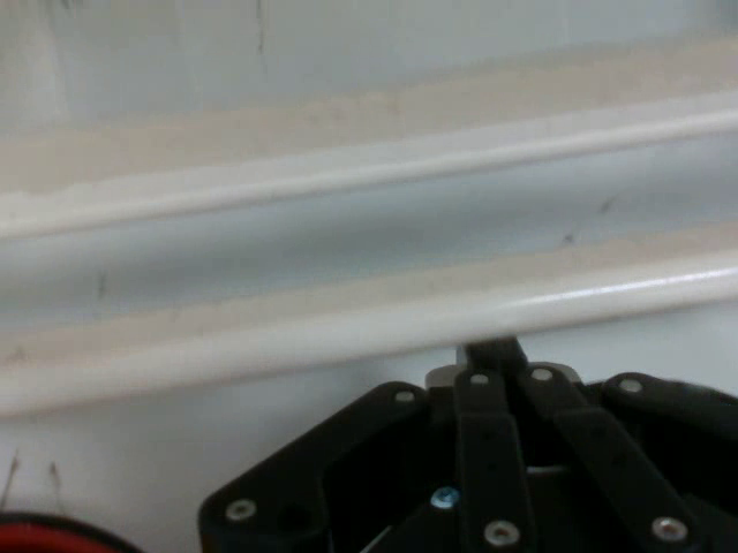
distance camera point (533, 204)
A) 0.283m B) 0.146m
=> A)
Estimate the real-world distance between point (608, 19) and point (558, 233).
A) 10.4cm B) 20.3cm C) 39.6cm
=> A)
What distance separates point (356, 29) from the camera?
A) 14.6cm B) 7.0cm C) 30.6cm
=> C)
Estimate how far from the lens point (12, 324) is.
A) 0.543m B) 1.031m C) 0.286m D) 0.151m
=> C)
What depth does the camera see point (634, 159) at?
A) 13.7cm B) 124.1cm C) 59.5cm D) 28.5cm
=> D)
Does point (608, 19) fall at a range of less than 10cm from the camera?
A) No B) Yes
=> A)
